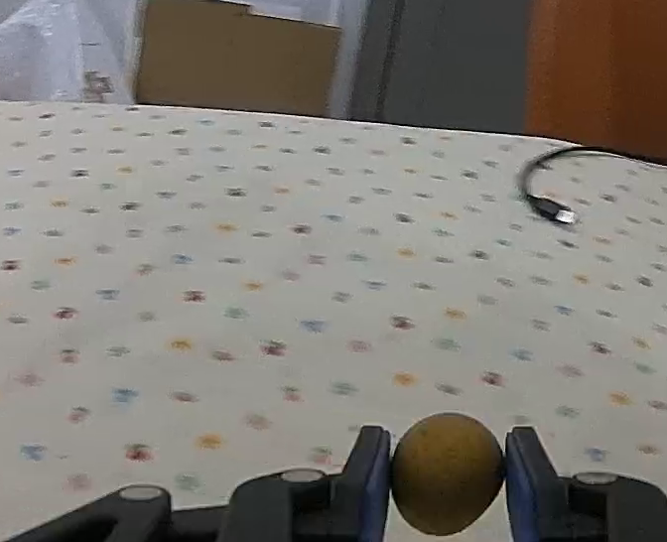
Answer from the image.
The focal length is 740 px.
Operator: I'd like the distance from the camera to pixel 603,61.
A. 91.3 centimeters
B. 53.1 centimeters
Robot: B
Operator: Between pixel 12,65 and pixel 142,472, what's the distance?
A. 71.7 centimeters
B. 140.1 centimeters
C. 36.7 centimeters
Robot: B
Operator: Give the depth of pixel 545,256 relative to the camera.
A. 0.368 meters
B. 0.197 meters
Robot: A
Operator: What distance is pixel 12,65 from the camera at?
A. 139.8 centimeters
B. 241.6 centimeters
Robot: A
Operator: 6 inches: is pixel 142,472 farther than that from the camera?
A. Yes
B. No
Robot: A
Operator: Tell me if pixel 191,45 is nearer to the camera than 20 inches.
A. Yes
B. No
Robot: B
